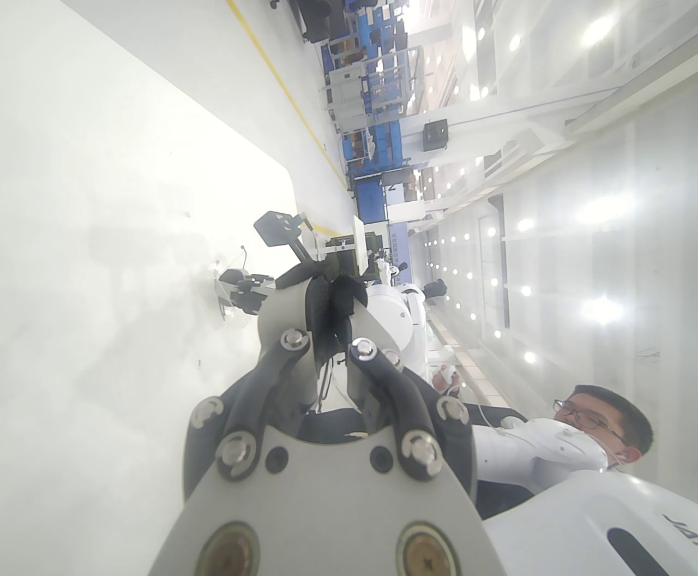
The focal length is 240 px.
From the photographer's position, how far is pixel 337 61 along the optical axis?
4314 mm

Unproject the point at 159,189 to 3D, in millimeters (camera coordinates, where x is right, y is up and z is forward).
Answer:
(-223, 122, 308)

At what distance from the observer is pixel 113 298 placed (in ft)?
0.789

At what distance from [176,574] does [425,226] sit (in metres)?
7.063

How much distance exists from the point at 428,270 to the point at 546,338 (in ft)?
9.524

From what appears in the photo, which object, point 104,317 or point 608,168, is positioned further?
point 608,168

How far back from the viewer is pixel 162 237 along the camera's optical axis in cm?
30.3

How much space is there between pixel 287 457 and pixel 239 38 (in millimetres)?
2864

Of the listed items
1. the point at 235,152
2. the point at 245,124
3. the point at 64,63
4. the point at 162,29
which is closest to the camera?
the point at 64,63

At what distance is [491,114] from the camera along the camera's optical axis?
405.5cm

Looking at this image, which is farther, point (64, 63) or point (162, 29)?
point (162, 29)

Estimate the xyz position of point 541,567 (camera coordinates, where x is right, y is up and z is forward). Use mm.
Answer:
(226, -309, 267)

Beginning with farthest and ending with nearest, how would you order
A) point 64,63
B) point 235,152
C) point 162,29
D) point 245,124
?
point 245,124 → point 162,29 → point 235,152 → point 64,63

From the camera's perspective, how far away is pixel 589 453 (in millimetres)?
429

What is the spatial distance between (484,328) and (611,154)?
388.9 cm

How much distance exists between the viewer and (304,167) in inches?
119.74

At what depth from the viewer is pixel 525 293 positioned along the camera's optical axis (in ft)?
15.692

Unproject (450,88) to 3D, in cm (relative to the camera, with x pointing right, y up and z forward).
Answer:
(240.9, 417.1, 512.3)

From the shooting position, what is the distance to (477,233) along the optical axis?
6.080 meters

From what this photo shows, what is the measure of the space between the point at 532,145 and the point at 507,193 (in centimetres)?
119.3

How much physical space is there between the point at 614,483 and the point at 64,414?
63.7 centimetres

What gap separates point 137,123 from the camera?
0.291 meters

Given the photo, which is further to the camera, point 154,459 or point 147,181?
point 147,181
